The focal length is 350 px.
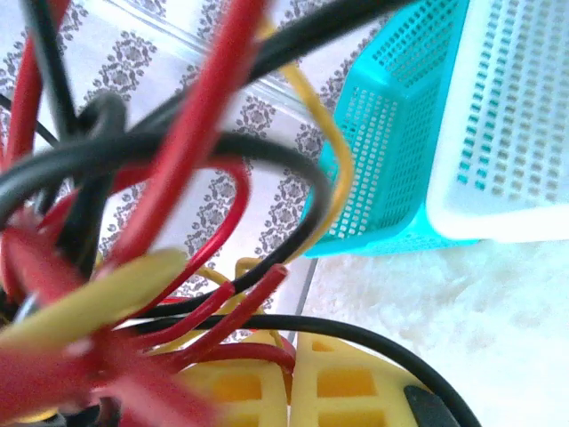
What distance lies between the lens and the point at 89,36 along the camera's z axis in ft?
2.15

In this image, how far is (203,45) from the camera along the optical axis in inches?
27.70

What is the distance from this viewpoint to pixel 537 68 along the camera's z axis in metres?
0.29

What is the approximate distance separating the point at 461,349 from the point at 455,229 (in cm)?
14.3

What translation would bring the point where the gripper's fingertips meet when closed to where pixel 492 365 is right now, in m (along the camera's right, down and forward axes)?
(0.163, 0.081, 0.179)

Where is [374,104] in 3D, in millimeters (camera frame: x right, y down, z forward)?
(146, -183, 565)

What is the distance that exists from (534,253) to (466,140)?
0.11 meters

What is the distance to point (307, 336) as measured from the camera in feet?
0.28

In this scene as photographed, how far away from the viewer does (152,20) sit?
67.4 cm

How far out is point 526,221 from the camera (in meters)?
0.17

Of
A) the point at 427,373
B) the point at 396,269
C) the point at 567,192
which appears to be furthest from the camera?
the point at 396,269

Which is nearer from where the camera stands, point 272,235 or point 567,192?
point 567,192

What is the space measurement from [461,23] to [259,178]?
0.49 m

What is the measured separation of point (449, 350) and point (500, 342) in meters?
0.05

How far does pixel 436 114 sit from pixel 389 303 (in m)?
0.23

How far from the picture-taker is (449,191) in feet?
0.81

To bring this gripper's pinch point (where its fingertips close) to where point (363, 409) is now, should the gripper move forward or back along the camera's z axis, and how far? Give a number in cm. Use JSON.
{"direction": "back", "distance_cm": 3.5}

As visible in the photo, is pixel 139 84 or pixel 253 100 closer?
pixel 139 84

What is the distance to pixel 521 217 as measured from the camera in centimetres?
17.9

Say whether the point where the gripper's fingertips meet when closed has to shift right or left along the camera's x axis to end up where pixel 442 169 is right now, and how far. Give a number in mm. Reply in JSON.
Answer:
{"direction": "right", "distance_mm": 116}

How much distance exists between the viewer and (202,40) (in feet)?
2.29

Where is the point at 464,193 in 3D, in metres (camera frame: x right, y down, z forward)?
(0.129, -0.017, 0.249)

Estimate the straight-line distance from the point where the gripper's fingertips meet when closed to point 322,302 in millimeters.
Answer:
502

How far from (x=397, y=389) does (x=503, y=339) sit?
26.7 cm

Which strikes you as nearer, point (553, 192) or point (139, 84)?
point (553, 192)

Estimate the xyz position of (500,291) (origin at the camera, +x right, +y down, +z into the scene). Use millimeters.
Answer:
(182, 62, 291)

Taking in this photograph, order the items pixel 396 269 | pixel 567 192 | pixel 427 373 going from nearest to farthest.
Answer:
pixel 427 373 → pixel 567 192 → pixel 396 269
